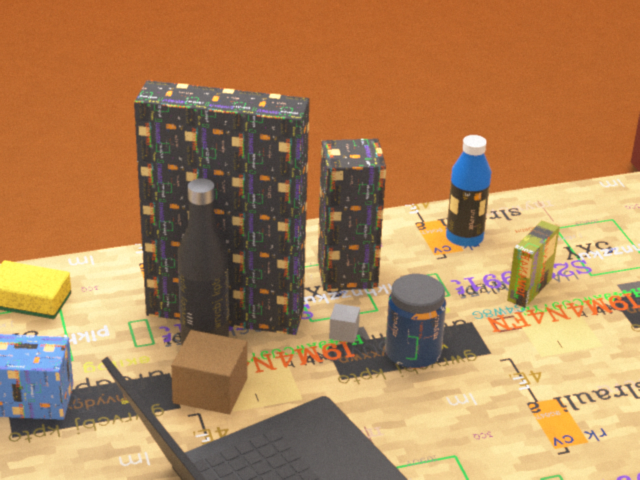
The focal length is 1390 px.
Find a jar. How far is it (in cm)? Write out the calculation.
Pixel: (415, 321)
Endpoints: (412, 367), (419, 274)
Span in pixels = sqrt((419 - 412)^2 + (367 - 274)^2) = 93 px
Real span: about 11.3 cm
Distance from the camera = focal length * real span / span in pixels = 1390 * 11.3 / 93 = 168.9 cm
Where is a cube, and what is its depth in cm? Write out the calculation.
Pixel: (344, 323)
Endpoints: (341, 340), (347, 305)
Span in pixels = sqrt((347 - 341)^2 + (340 - 305)^2) = 36 px
Real span: about 4.5 cm
Distance from the camera = focal length * real span / span in pixels = 1390 * 4.5 / 36 = 173.8 cm
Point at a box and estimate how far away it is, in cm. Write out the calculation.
Pixel: (350, 213)
Endpoints: (349, 289), (354, 139)
Span in pixels = sqrt((354 - 349)^2 + (289 - 139)^2) = 150 px
Real span: about 20.1 cm
Distance from the camera = focal length * real span / span in pixels = 1390 * 20.1 / 150 = 186.3 cm
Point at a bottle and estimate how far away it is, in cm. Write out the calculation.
Pixel: (469, 194)
Endpoints: (450, 188), (488, 193)
Span in pixels = sqrt((488 - 450)^2 + (193 - 188)^2) = 38 px
Real span: about 5.3 cm
Distance from the camera = focal length * real span / span in pixels = 1390 * 5.3 / 38 = 193.9 cm
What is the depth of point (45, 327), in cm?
175.0
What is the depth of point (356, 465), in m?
1.55
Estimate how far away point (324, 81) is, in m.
4.01
